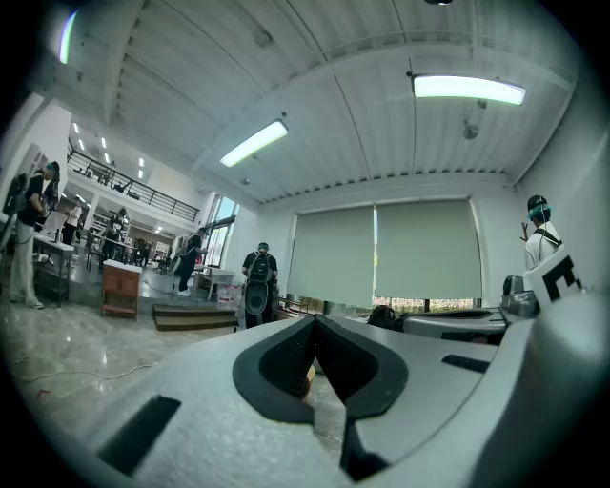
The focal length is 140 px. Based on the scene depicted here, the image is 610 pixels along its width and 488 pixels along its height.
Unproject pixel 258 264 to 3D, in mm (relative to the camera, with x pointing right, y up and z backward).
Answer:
(-779, -287, -2077)

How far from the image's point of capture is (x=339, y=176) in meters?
2.355

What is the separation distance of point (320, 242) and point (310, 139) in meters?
1.788

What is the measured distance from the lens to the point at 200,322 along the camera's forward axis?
1.843 m

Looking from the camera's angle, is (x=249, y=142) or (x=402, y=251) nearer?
(x=249, y=142)

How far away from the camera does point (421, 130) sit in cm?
121.1

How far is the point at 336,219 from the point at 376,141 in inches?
60.08

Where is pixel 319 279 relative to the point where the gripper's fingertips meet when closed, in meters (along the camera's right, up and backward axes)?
(0.155, -0.589, -2.537)

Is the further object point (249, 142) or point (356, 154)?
point (356, 154)

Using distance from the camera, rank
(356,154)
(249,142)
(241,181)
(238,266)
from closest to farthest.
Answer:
(249,142) < (356,154) < (241,181) < (238,266)

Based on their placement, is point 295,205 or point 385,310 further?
point 295,205

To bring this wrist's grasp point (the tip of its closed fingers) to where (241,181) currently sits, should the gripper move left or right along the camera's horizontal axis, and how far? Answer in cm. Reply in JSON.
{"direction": "left", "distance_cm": 112.3}

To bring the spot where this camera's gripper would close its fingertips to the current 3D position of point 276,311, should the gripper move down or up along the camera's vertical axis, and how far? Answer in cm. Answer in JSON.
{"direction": "down", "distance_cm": 114.4}

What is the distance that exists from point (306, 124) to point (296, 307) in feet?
9.944

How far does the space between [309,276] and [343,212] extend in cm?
142.5

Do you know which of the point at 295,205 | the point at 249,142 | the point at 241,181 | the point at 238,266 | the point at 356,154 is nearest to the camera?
the point at 249,142

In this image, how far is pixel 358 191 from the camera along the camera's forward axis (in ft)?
7.831

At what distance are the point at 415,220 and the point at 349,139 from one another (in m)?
1.606

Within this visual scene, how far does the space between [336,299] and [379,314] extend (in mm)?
752

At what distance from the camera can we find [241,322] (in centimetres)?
234.6

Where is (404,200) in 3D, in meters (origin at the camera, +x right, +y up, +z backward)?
(1.549, 0.742, -2.105)

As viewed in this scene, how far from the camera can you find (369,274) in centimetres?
224.9

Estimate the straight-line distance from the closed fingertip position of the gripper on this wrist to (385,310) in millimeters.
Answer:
2365

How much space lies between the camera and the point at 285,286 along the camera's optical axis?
2.919 m

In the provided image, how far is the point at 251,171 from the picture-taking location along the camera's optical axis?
93.70 inches

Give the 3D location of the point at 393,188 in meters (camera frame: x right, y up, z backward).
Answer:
(1.354, 0.944, -2.117)

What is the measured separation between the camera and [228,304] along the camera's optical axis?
8.623 ft
